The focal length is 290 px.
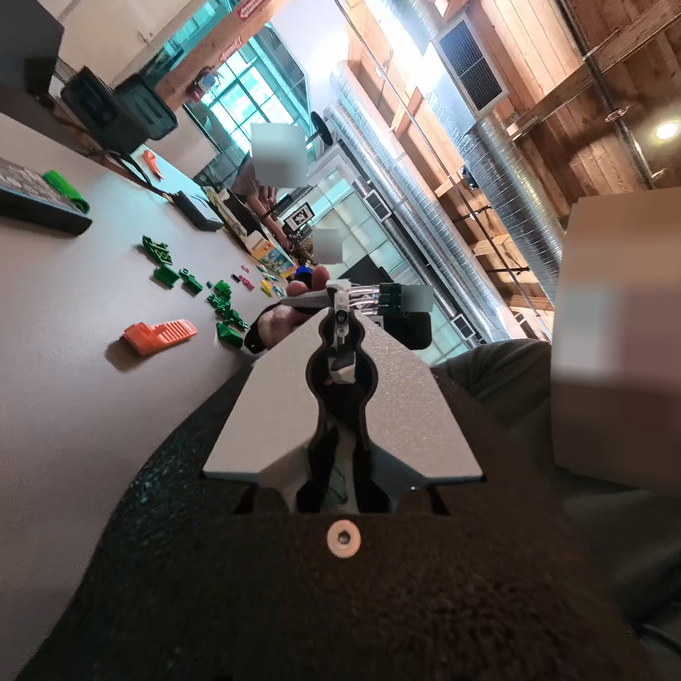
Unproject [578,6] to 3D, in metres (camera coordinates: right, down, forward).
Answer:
(1.725, -2.422, 2.072)

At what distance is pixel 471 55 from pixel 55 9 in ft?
13.101

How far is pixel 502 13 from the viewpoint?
8.240 feet

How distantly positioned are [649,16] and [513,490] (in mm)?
2879

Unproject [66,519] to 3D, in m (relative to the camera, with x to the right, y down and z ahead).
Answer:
(-0.086, 0.056, 0.090)

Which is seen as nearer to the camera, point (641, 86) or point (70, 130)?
point (70, 130)

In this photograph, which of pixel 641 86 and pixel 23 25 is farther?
pixel 641 86

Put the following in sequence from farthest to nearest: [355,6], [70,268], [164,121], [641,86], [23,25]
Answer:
1. [355,6]
2. [641,86]
3. [164,121]
4. [23,25]
5. [70,268]

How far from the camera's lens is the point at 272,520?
5.2 centimetres

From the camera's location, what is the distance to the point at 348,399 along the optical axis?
0.390 metres

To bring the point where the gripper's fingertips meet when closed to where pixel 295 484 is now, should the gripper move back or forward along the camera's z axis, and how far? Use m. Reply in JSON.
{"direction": "back", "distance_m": 0.081}

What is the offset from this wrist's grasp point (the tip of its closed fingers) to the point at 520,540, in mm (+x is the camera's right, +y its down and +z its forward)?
(33, 52, -99)

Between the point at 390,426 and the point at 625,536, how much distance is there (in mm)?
318

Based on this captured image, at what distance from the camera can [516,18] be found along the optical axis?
2.450 metres

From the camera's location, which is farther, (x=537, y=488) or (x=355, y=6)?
(x=355, y=6)

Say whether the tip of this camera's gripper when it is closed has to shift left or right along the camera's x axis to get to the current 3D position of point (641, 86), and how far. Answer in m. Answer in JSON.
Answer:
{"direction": "right", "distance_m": 2.176}

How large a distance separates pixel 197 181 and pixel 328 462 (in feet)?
18.298

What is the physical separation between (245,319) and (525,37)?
12.383 ft

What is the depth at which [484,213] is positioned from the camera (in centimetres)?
462.5

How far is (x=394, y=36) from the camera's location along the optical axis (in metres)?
2.526

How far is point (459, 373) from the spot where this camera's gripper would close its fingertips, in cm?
35.5

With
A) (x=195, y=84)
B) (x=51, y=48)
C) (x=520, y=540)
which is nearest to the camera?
(x=520, y=540)

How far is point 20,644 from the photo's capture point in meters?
0.068

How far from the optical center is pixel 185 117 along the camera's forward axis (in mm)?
3730

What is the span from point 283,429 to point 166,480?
0.027 m

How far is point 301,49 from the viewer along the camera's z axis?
3.937 metres

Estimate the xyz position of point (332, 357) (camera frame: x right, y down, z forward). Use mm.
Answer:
(-5, 11, 175)
